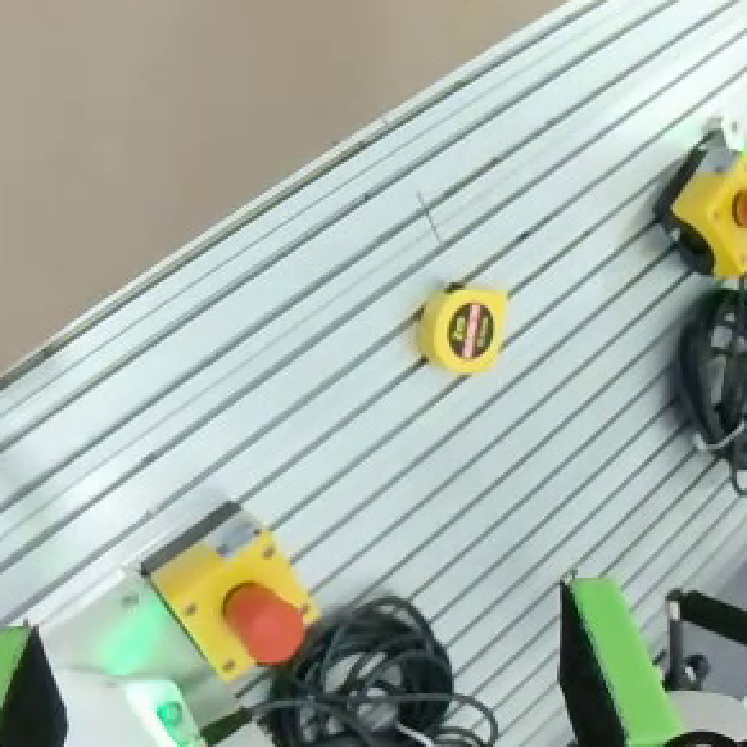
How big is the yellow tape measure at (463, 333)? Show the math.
True span ≈ 6.1 cm
Edges: (463, 286), (463, 376)
Span in pixels = 376 - 286 = 90 px
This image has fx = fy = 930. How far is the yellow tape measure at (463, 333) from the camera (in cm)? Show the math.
Depth = focal length · true span / span in pixels = 930 · 6.1 / 90 = 63.0 cm
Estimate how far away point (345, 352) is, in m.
0.609
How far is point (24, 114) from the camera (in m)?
0.359
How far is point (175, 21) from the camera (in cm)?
38.0
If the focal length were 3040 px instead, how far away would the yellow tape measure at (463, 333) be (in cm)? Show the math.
Depth = focal length · true span / span in pixels = 3040 · 6.1 / 90 = 206.0 cm
